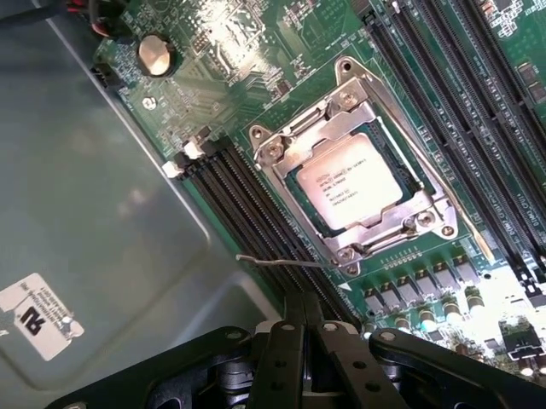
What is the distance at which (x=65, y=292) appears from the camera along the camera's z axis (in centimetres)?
13.4

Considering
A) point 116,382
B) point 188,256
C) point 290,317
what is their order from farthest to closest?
point 188,256
point 290,317
point 116,382

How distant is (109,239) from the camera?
160 mm

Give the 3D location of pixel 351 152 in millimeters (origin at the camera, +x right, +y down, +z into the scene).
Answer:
(38, -27, 160)

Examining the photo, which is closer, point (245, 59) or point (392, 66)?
point (392, 66)

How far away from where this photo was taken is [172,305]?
0.17 metres

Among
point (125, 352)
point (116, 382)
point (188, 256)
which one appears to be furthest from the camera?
point (188, 256)

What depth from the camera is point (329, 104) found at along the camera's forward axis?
16.0 centimetres

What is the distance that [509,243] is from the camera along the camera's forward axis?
0.15m

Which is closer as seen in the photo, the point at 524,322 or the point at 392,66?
the point at 392,66

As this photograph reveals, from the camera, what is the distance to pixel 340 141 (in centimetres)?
16.1

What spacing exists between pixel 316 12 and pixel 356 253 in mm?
120

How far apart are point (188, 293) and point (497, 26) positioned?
185 mm

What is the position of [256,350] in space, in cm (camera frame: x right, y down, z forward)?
(-0.5, 4.4, 10.4)

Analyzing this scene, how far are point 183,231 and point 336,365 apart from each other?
13.6 cm

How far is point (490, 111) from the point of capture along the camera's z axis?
138 millimetres

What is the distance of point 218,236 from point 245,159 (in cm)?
5.5

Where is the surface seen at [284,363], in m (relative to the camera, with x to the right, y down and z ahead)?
(0.003, 0.040, 0.086)

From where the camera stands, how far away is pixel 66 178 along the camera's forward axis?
0.16 m

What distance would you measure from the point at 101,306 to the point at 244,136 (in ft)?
0.36

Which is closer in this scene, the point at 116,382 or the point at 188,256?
the point at 116,382

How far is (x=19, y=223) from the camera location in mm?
132

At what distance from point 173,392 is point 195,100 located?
149mm
